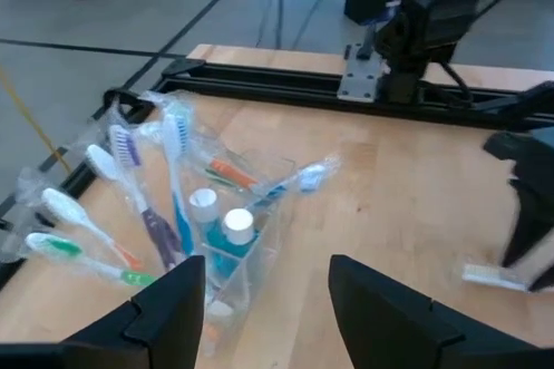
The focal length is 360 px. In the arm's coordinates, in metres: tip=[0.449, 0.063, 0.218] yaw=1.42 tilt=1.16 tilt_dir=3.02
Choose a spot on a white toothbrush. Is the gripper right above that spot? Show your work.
White toothbrush: pixel (65, 207)
Where the gripper would land: below the image
Offset right in the image ≈ -0.125 m
Offset up in the image ≈ 0.102 m
Image right, in the arm's axes = (cos(yaw), sin(yaw)) = (cos(1.42), sin(1.42)) = (0.150, 0.989)
Image up, in the arm's axes = (-sin(yaw), cos(yaw)) = (-0.989, 0.150)
Move = offset right · image right + offset up · image up = -0.125 · (0.150, 0.989) + 0.102 · (-0.989, 0.150) = (-0.120, -0.108) m
New position = tip + move = (0.449, 0.063) + (-0.120, -0.108) = (0.329, -0.045) m
Length of the move = √((-0.120)² + (-0.108)²) = 0.161 m
Lined up (within 0.02 m)? 0.161 ≥ 0.02, so no
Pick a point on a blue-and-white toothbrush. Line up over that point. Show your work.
Blue-and-white toothbrush: pixel (176, 129)
Where the gripper would land: below the image
Offset right in the image ≈ -0.049 m
Offset up in the image ≈ 0.139 m
Image right, in the arm's axes = (cos(yaw), sin(yaw)) = (cos(1.42), sin(1.42)) = (0.150, 0.989)
Image up, in the arm's axes = (-sin(yaw), cos(yaw)) = (-0.989, 0.150)
Move = offset right · image right + offset up · image up = -0.049 · (0.150, 0.989) + 0.139 · (-0.989, 0.150) = (-0.145, -0.028) m
New position = tip + move = (0.449, 0.063) + (-0.145, -0.028) = (0.304, 0.035) m
Length of the move = √((-0.145)² + (-0.028)²) = 0.148 m
Lined up before moving (within 0.02 m)? 0.148 ≥ 0.02, so no
